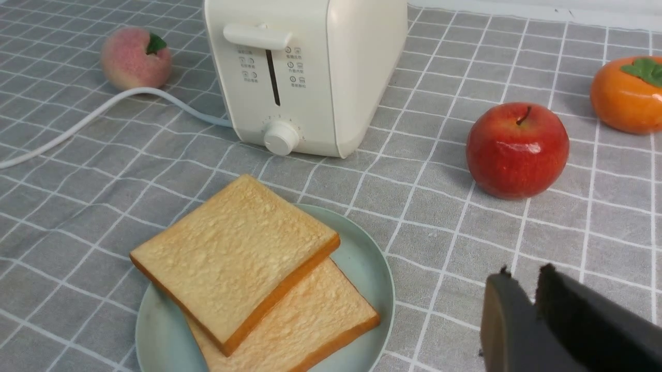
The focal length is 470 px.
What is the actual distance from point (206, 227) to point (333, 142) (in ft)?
0.443

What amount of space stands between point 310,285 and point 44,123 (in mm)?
431

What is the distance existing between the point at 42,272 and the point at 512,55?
554 millimetres

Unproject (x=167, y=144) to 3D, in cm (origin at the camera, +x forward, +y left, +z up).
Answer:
(51.8, 19.0, 5.5)

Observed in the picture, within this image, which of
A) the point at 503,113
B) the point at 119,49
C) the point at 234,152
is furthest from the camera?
the point at 119,49

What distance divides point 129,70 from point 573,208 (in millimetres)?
494

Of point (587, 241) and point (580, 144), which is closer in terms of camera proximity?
point (587, 241)

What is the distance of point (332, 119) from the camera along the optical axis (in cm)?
40.8

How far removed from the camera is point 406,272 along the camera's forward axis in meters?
0.372

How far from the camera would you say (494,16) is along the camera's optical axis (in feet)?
2.137

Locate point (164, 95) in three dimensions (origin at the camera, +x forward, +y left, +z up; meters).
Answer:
(0.558, 0.209, 0.118)

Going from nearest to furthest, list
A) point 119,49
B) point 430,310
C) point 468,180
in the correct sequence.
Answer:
point 430,310
point 468,180
point 119,49

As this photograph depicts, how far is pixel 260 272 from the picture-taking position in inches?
13.47

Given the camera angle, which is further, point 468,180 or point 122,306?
point 468,180

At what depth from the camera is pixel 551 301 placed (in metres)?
0.098

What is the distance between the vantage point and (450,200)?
0.418m

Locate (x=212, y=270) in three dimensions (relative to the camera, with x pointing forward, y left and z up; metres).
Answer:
(0.346, 0.094, -0.056)

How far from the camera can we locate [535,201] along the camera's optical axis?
413 mm

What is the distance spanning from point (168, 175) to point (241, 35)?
180mm

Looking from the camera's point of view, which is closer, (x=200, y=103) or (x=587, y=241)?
(x=587, y=241)

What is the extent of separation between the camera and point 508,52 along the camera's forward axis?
584 mm

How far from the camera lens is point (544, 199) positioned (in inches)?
16.29
